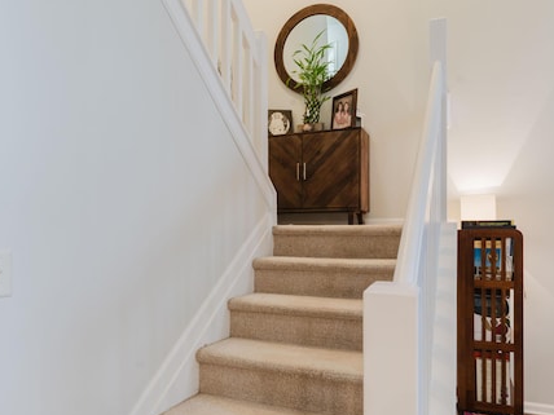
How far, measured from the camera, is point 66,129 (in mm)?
1361

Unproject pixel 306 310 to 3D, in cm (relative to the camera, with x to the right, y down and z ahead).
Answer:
(13, 45, 197)

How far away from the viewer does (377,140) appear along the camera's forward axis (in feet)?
11.7

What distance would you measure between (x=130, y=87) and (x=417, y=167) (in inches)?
40.9

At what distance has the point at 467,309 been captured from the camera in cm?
279

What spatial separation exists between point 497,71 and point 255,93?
5.99ft

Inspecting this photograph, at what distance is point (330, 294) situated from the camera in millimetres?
2212

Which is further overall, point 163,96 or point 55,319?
point 163,96

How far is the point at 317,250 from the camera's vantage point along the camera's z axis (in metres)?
2.53

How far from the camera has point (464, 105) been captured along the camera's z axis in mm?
3297

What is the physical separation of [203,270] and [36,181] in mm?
901

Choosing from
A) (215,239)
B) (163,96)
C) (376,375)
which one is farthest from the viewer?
(215,239)

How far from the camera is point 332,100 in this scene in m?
3.61

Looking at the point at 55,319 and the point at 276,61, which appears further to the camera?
the point at 276,61

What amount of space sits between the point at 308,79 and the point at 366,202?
1.09 metres

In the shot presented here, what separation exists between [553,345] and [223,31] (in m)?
2.91

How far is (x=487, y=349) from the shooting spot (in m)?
2.74

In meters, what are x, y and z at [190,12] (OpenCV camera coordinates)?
(-0.39, -0.89, 1.99)

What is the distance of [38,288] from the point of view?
1.27 metres

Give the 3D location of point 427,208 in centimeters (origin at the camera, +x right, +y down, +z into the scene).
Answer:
(47, 0, 139)

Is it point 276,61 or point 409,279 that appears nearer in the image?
point 409,279

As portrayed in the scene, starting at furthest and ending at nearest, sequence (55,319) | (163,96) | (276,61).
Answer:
(276,61) > (163,96) > (55,319)

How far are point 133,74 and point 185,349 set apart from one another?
3.63 feet
